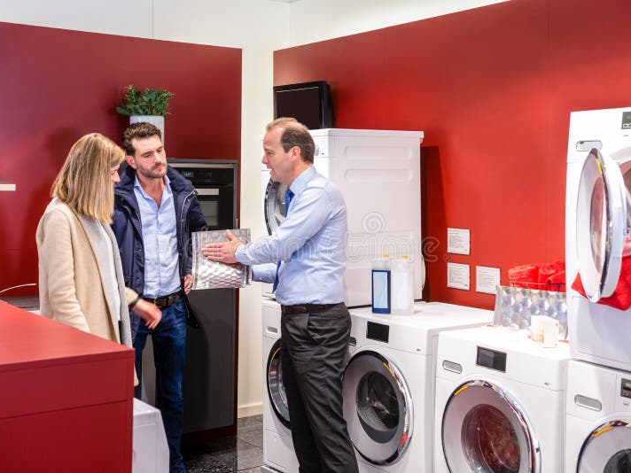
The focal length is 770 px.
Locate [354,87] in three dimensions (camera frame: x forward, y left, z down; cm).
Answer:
(485, -24, -94)

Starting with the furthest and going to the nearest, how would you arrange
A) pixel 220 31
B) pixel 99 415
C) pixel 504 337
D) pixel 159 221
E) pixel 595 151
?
1. pixel 220 31
2. pixel 159 221
3. pixel 504 337
4. pixel 595 151
5. pixel 99 415

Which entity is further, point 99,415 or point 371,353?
point 371,353

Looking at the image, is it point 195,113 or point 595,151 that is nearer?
point 595,151

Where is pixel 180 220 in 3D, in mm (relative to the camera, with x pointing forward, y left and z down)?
(3860, 673, -77)

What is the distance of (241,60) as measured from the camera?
5.51 meters

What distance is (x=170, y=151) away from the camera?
518 centimetres

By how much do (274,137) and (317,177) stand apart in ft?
0.85

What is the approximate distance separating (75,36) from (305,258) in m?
2.41

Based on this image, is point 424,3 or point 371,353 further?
point 424,3

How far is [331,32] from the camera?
5.49 meters

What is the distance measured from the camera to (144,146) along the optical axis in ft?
12.2

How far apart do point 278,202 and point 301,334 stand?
1.08 metres

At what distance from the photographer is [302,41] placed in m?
5.80

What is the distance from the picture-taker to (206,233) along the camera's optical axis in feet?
11.6

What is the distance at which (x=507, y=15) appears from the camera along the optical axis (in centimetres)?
382

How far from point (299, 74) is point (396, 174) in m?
1.61

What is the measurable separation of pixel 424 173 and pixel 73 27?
246 centimetres

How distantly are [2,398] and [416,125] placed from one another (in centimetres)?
343

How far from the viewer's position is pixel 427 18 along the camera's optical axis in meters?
4.50

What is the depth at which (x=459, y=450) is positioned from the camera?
3205 mm

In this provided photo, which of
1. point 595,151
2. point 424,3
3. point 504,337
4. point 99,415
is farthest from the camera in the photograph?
point 424,3

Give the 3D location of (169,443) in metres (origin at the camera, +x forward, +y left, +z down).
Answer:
(4.03, 0.76, 1.07)
